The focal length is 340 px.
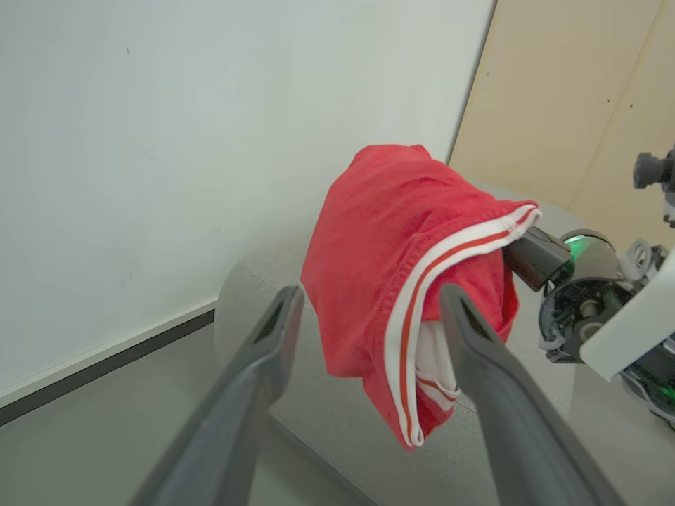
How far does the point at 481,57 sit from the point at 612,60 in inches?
19.73

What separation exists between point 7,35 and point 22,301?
14.94 inches

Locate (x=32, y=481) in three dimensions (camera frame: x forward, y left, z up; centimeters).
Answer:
(53.9, 49.6, -37.0)

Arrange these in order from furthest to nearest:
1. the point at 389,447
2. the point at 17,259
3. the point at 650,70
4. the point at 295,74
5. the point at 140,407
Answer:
the point at 650,70, the point at 295,74, the point at 140,407, the point at 17,259, the point at 389,447

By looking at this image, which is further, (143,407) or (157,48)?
(143,407)

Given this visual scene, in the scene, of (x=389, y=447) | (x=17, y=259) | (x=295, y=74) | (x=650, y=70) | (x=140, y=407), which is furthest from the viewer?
(x=650, y=70)

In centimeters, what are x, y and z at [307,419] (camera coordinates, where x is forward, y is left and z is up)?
(50.1, 4.4, -25.0)

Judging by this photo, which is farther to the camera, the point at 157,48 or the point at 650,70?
the point at 650,70

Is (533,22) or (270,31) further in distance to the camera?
(533,22)

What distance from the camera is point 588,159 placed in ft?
4.37

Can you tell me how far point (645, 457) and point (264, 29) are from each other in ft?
4.23

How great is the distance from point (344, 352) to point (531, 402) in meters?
0.14

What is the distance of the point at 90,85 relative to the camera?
0.53m

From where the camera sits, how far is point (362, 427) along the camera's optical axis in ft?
1.45

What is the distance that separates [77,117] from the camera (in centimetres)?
52.8

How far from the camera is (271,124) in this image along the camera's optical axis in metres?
0.81

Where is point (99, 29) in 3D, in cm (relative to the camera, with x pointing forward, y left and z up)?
(50.7, 34.1, 32.1)

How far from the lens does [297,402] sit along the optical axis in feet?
1.65

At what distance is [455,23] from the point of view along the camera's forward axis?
1310 millimetres

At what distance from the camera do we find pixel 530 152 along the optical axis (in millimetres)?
1438

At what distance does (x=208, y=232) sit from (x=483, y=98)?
1323 mm

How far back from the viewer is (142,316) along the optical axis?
0.74 m

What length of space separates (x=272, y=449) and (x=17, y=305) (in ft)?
1.56
